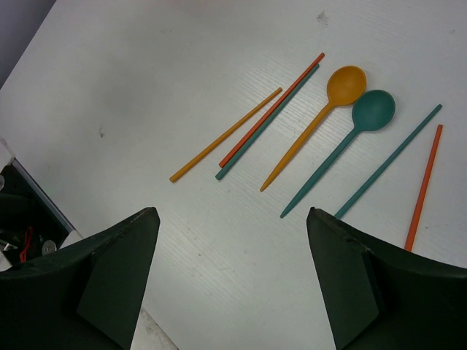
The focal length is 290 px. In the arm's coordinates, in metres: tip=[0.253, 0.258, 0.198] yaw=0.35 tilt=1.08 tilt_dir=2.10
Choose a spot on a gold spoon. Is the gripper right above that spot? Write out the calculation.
Gold spoon: at (325, 109)
Spot straight below the gripper: (289, 223)
Error right in the picture: about 0.048 m
Error up in the picture: about 0.128 m
Picture right, in the arm's axes = (cos(yaw), sin(yaw)) = (cos(0.35), sin(0.35)) = (0.939, 0.343)
Picture up, in the arm's axes = (-sin(yaw), cos(yaw)) = (-0.343, 0.939)
Move = error right * picture right + error up * picture up = 0.048 * (0.939, 0.343) + 0.128 * (-0.343, 0.939) = (0.001, 0.137) m
New position = tip + move = (0.253, 0.258) + (0.001, 0.137) = (0.254, 0.395) m
Length of the move = sqrt(0.001^2 + 0.137^2) = 0.137 m
Lined up (within 0.02 m)? 0.137 >= 0.02, so no
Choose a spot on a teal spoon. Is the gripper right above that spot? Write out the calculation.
Teal spoon: at (354, 134)
Spot straight below the gripper: (289, 223)
Error right in the picture: about 0.077 m
Error up in the picture: about 0.097 m
Picture right, in the arm's axes = (cos(yaw), sin(yaw)) = (cos(0.35), sin(0.35)) = (0.939, 0.343)
Picture up, in the arm's axes = (-sin(yaw), cos(yaw)) = (-0.343, 0.939)
Move = error right * picture right + error up * picture up = 0.077 * (0.939, 0.343) + 0.097 * (-0.343, 0.939) = (0.039, 0.117) m
New position = tip + move = (0.253, 0.258) + (0.039, 0.117) = (0.292, 0.375) m
Length of the move = sqrt(0.039^2 + 0.117^2) = 0.123 m
Lined up (within 0.02 m)? 0.123 >= 0.02, so no
